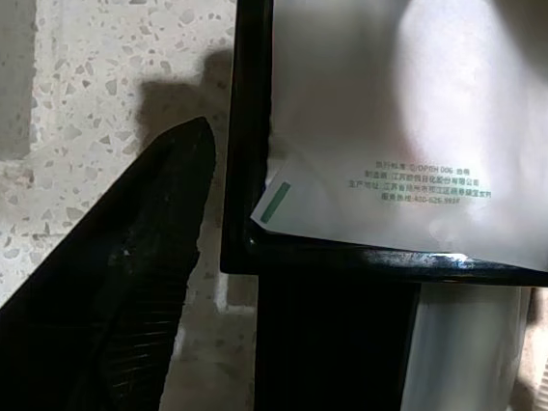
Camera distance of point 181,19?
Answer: about 247 millimeters
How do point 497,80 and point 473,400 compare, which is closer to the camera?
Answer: point 497,80
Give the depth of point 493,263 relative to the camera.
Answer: about 147 millimeters
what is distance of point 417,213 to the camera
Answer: about 148 millimeters
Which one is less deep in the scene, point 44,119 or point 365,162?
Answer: point 365,162
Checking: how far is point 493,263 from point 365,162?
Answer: about 40 millimeters
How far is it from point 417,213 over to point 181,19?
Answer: about 142 millimeters
